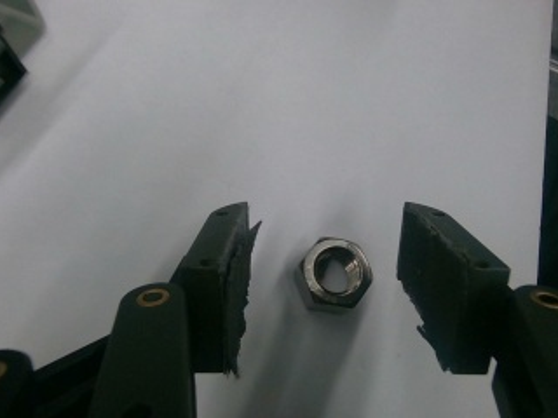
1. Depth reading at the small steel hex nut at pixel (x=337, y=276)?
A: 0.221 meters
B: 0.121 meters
B
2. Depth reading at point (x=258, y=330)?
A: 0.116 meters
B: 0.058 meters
A
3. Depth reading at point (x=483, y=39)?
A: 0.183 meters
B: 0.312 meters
A
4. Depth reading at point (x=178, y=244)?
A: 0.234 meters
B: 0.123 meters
B
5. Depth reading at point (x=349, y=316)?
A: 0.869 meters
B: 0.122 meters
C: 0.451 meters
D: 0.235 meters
B
